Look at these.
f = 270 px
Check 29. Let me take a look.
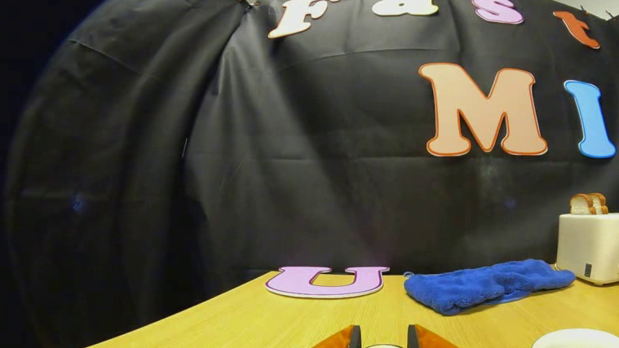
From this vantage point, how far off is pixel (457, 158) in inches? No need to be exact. 28 in.
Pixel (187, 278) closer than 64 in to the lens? Yes.
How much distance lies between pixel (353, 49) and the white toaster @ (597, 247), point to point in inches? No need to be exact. 42 in.
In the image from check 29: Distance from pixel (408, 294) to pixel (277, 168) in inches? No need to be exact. 25 in.
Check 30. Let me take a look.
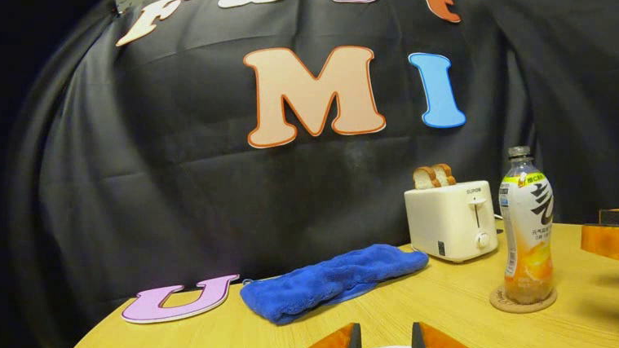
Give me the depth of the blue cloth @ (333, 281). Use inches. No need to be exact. 17 in.
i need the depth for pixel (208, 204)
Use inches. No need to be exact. 30 in.
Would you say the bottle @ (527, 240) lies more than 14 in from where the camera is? No.
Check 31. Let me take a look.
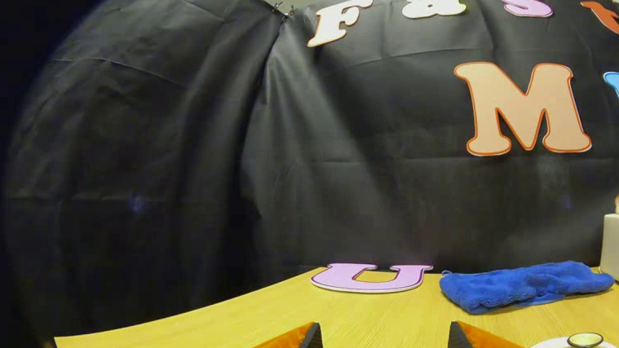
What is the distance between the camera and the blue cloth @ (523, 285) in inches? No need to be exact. 12 in.
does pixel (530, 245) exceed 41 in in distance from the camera No.
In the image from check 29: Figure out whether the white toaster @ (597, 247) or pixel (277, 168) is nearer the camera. The white toaster @ (597, 247).
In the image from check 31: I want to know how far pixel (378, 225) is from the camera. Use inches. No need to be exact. 32 in.
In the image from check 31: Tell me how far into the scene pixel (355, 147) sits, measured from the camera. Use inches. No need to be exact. 36 in.
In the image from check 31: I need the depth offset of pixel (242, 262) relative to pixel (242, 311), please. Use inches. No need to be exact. 24 in.
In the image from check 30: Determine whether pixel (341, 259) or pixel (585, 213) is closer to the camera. Pixel (341, 259).
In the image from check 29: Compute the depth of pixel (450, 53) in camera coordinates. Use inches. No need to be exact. 31 in.
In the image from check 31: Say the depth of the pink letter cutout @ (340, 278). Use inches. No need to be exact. 25 in.
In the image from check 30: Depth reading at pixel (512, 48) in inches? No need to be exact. 41 in.
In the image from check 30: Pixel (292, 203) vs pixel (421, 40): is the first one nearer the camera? Yes.
